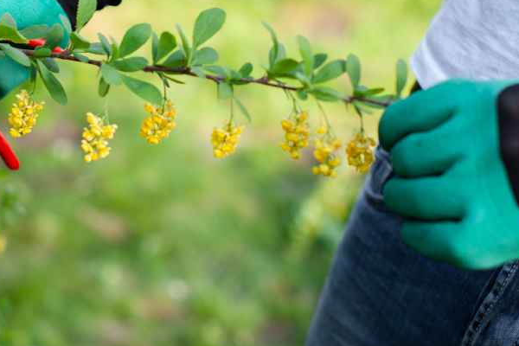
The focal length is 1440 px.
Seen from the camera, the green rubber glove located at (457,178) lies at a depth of 0.765 metres.
